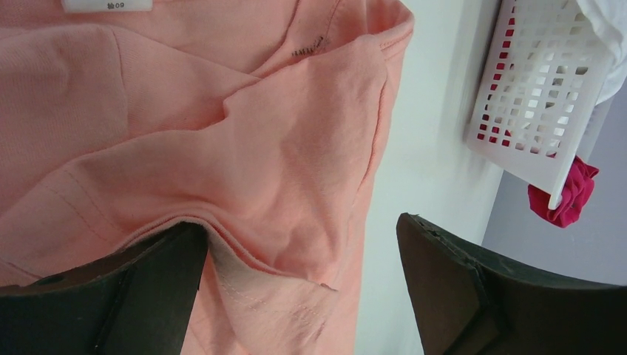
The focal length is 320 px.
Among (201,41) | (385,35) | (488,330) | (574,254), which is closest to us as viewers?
(488,330)

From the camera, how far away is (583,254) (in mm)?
572

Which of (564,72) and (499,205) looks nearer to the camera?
(564,72)

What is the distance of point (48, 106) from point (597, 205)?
0.723 metres

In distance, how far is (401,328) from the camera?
42.4 centimetres

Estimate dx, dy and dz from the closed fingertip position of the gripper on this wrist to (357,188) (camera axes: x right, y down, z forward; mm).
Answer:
(27, -12, 26)

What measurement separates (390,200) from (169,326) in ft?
0.713

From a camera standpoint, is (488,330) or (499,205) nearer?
(488,330)

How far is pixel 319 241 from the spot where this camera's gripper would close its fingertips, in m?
0.024

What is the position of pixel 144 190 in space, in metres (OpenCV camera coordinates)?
(-0.063, 0.005, 0.118)

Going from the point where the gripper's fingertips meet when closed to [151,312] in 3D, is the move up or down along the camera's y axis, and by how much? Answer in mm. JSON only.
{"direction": "down", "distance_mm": 20}

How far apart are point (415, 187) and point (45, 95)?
286mm

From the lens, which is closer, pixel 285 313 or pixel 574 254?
pixel 285 313

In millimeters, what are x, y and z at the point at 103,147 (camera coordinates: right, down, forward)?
(-73, -11, 110)

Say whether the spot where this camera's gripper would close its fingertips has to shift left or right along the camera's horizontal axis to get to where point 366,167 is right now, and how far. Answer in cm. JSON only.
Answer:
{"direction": "right", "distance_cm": 3.2}

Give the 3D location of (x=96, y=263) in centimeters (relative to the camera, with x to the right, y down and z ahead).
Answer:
(-5.8, 2.3, 8.5)

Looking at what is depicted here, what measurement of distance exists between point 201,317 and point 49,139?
101mm

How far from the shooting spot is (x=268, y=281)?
0.151 metres

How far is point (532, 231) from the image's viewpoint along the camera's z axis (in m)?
0.618

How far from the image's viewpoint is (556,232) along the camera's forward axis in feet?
1.940

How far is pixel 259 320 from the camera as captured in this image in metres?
0.163

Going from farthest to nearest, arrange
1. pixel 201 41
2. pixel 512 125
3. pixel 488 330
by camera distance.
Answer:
1. pixel 512 125
2. pixel 201 41
3. pixel 488 330

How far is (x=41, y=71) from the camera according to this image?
0.093 metres

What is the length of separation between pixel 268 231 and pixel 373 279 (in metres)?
0.189

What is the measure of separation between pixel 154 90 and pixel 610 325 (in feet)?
0.444

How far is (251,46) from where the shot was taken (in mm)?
139

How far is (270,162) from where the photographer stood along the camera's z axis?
150 millimetres
